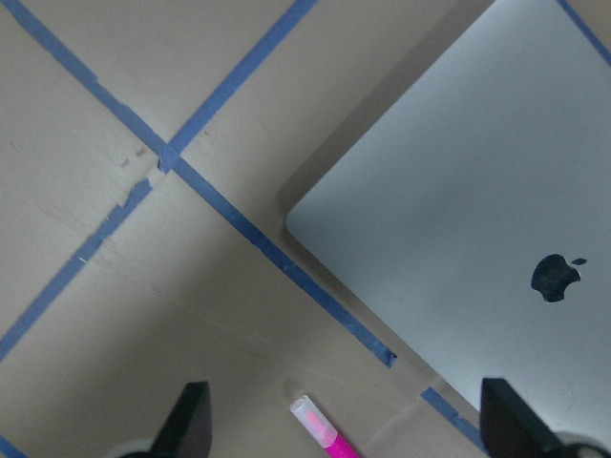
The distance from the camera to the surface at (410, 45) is 27.9 cm.
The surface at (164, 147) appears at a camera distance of 28.9 cm.
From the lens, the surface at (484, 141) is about 28.2 cm away.
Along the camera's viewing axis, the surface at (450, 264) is 29.5 cm out.
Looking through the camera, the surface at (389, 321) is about 30.1 cm away.
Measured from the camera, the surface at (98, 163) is 29.0 cm away.
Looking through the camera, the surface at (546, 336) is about 30.4 cm away.
